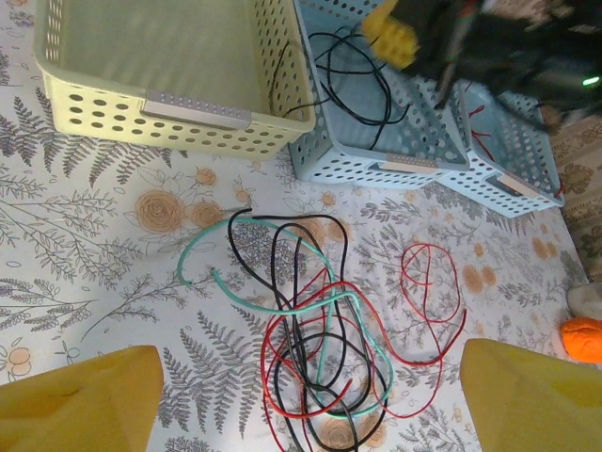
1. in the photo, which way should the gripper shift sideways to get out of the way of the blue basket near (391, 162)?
left
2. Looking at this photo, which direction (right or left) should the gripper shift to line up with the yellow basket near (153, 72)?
left
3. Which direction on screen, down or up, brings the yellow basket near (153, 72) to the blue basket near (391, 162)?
down
